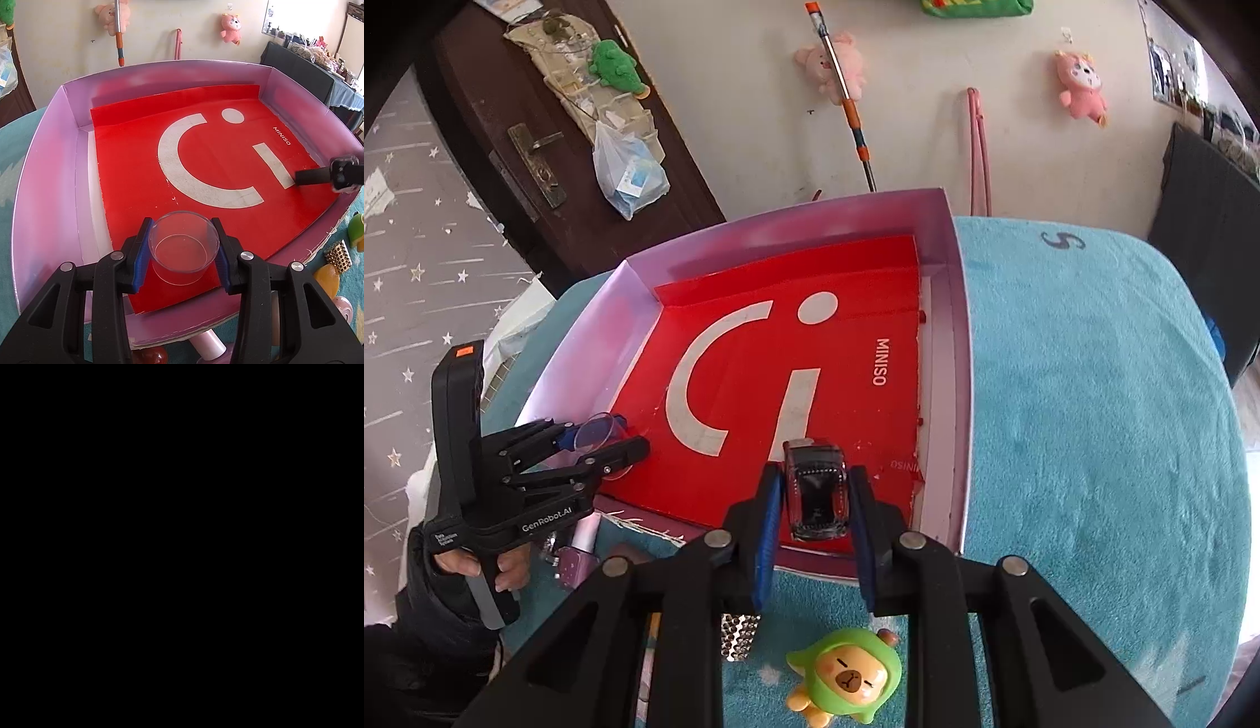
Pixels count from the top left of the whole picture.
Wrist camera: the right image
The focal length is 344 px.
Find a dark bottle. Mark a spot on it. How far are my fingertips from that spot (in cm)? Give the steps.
Where the fingertips would meet: pixel (816, 483), depth ≈ 12.9 cm
Dark bottle: pixel (815, 490), depth ≈ 11.9 cm
Ahead = object depth - fingertip depth = 11.9 - 12.9 = -1.0 cm
Right of the fingertips ≈ 0.0 cm
Down from the fingertips ≈ 0.0 cm
Straight-line distance = sqrt(ahead^2 + right^2 + down^2) = sqrt((-1.0)^2 + 0.0^2 + 0.0^2) = 1.0 cm
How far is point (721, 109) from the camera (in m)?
0.888
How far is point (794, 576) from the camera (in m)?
0.153
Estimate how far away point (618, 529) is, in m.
0.200
